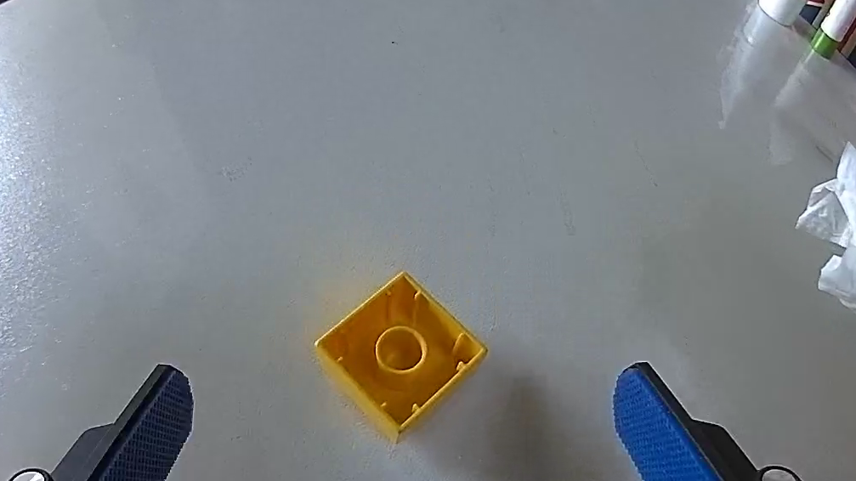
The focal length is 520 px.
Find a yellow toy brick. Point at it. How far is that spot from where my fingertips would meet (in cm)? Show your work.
Where the fingertips would meet: at (404, 365), depth ≈ 13.1 cm
Yellow toy brick: at (399, 353), depth ≈ 13.2 cm
Forward = object depth - fingertip depth = 13.2 - 13.1 = 0.1 cm
Right of the fingertips ≈ -0.1 cm
Down from the fingertips ≈ -0.3 cm
Straight-line distance = sqrt(forward^2 + right^2 + down^2) = sqrt(0.1^2 + (-0.1)^2 + (-0.3)^2) = 0.3 cm
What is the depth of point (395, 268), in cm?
16.6
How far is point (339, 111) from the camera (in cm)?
20.2
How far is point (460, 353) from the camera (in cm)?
13.2
